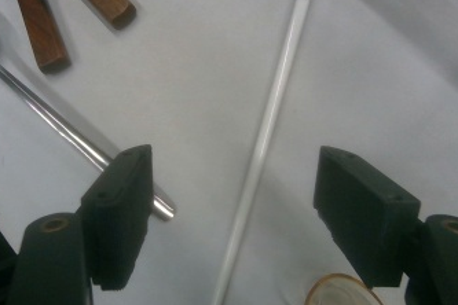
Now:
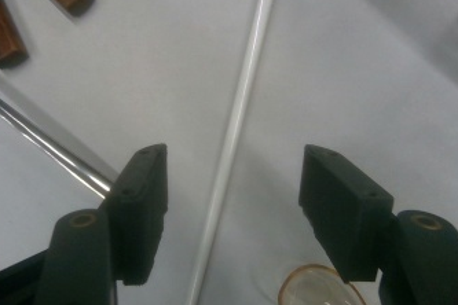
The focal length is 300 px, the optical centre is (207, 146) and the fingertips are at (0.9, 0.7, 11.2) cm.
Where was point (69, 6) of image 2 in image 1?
[113, 20]
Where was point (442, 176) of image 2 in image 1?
out of view
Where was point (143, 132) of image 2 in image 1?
[175, 139]
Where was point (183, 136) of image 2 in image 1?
[214, 144]
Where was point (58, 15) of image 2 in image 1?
[101, 28]
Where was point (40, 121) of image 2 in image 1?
[77, 123]
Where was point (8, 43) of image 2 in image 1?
[55, 50]
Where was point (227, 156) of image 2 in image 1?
[256, 165]
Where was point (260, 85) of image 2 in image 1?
[290, 99]
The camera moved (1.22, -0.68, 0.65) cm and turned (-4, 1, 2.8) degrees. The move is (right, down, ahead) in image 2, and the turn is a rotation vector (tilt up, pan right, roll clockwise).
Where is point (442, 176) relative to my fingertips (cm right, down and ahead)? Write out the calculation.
Same point in image 1: out of view, so can't triangulate
Depth by eye ~ 13.1 cm
Right of the camera ~ 10.4 cm
Down from the camera ~ 1.4 cm
From the fingertips = (right, down, depth) - fingertips = (10.4, 1.4, 13.1) - (0.9, 0.7, 11.2) = (9.5, 0.7, 1.9) cm
Between the fingers? no
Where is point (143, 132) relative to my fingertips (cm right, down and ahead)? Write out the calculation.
Same point in image 1: (175, 139)
Lens distortion: small
With the camera's turn undone = (175, 139) rotated by (4, -1, -2.8) degrees = (169, 120)
Disparity in x = 169 - 143 = 26 px
Pixels from centre = 169 - 207 = -38 px
Depth = (focal length * move right - pixels from centre * move ahead) / disparity = (300 * 1.22 - (-38) * 0.65) / 26 = (366 - (-24.7)) / 26 = 390.7 / 26 = 15.0 cm
Right of the camera = (x - centre x) * depth / focal length = (143 - 207) * 15.0 / 300 = -3.2 cm
Down from the camera = (y - centre y) * depth / focal length = (132 - 146) * 15.0 / 300 = -0.7 cm
From the fingertips = (right, down, depth) - fingertips = (-3.2, -0.7, 15.0) - (0.9, 0.7, 11.2) = (-4.1, -1.4, 3.8) cm
Between the fingers? no
